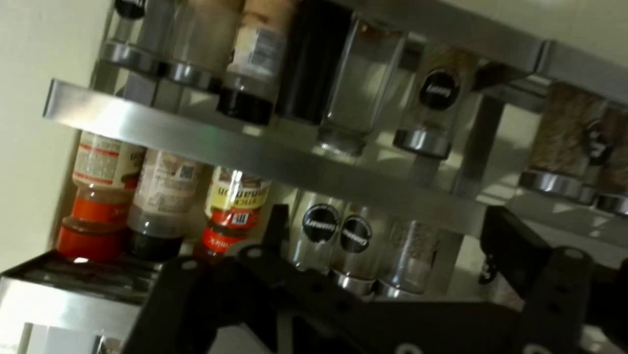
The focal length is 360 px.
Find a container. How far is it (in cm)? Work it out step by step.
Location: (445, 73)
Edge pixels: (419, 153), (455, 47)
Apparent span = √((455 − 419)² + (153 − 47)²) = 112 px
Physical span ≈ 8.0 cm
Distance from the camera = focal length × physical span / apparent span = 360 × 8.0 / 112 = 25.7 cm
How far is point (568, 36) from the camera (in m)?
0.354
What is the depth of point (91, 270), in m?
0.283
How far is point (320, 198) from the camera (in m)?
0.296
